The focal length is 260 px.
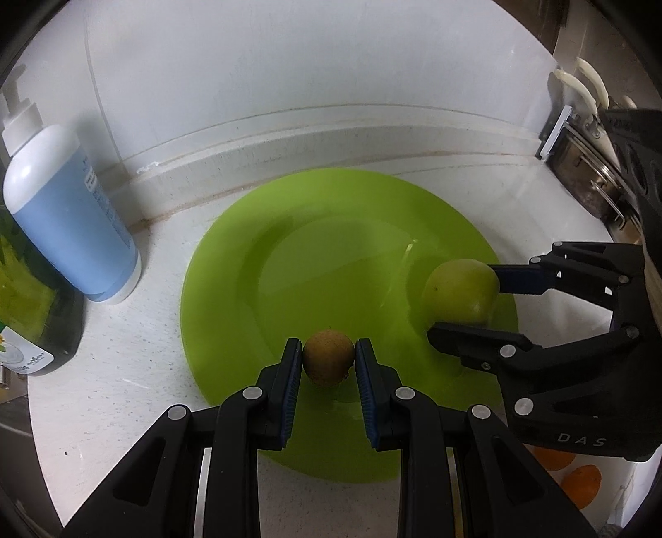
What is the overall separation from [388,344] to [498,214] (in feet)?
0.694

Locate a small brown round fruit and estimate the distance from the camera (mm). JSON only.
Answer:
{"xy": [329, 362], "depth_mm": 111}

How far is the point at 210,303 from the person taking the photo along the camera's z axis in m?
0.135

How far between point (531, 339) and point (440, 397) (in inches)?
4.29

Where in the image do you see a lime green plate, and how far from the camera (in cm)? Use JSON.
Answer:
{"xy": [331, 232], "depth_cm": 18.5}

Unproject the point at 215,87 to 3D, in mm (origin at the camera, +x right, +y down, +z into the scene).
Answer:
(-86, -147, 137)

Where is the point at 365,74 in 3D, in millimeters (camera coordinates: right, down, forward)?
(35, -191, 176)

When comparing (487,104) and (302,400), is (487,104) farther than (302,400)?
Yes

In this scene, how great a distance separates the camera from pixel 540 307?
0.171m

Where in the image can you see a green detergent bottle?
(29,306)

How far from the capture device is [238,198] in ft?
0.688

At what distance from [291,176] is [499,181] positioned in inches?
11.30

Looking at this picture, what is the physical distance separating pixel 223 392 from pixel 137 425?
7.4 cm

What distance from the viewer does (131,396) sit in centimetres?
11.3

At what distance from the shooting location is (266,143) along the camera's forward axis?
0.623 feet

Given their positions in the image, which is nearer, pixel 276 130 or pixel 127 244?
pixel 127 244

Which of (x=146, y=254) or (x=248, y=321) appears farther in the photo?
(x=146, y=254)

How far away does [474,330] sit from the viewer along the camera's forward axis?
0.333 ft

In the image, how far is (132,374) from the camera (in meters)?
0.121

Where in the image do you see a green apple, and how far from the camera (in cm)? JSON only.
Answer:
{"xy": [461, 292], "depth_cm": 11.8}

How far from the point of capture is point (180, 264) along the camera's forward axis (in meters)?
0.168
